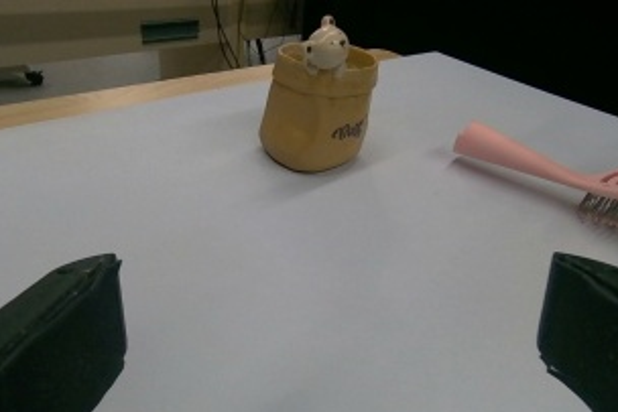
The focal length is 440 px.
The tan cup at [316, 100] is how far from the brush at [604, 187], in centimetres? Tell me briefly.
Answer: Approximately 21.9cm.
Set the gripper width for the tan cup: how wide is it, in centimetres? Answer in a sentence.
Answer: I'd say 7.2cm.
